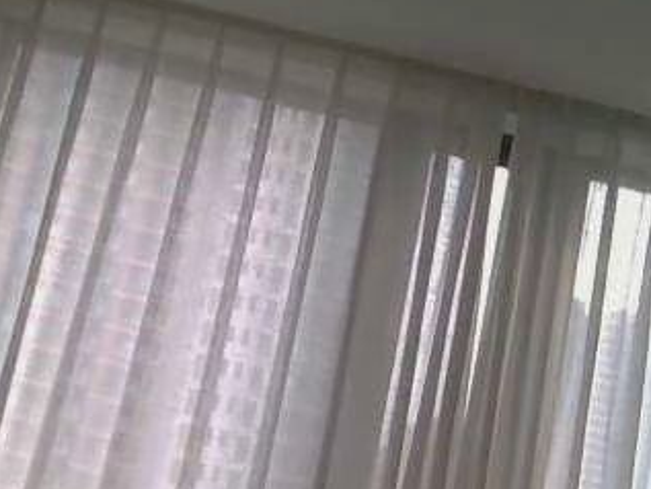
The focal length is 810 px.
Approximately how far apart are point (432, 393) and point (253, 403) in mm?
537

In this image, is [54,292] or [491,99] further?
[491,99]

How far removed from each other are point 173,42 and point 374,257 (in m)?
0.91

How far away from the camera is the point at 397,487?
7.640 ft

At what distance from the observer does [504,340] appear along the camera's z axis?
2.54m

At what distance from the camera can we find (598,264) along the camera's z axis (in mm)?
2666

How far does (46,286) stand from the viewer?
7.495 ft

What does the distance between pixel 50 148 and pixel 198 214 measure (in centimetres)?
48.8

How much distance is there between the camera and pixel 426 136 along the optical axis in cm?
264.4

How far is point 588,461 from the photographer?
8.140ft

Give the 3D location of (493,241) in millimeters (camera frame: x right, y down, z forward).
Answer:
(516, -2, 2619)

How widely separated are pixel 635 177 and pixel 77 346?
1847mm

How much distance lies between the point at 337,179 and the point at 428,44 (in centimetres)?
46.0

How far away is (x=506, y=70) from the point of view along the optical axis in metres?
2.50

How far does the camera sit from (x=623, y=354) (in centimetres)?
259.8

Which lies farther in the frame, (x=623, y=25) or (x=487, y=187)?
(x=487, y=187)

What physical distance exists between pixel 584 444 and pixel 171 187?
57.83 inches

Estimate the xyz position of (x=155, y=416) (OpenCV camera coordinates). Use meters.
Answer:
(-0.488, 0.490, 2.243)

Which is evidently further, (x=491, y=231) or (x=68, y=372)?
(x=491, y=231)

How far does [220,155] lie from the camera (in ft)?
8.18

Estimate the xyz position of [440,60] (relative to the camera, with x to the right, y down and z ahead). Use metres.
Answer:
(0.328, -0.532, 2.518)
